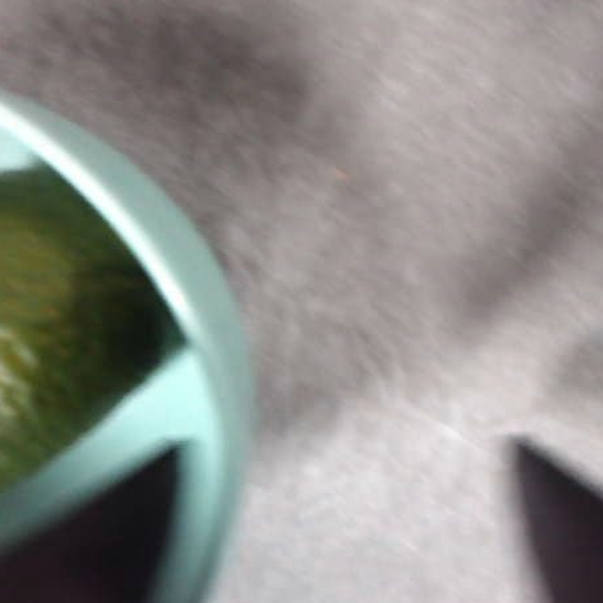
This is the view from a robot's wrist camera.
<question>To move the avocado at (x=41, y=322) farther from the middle of the picture, which way would it have to go, right or left?</question>
<answer>left</answer>
<question>Placing a thin print of this photo face down on a lightbox and looking down through the paper, which side would the avocado at (x=41, y=322) appear on: left or right?</question>
<answer>right</answer>
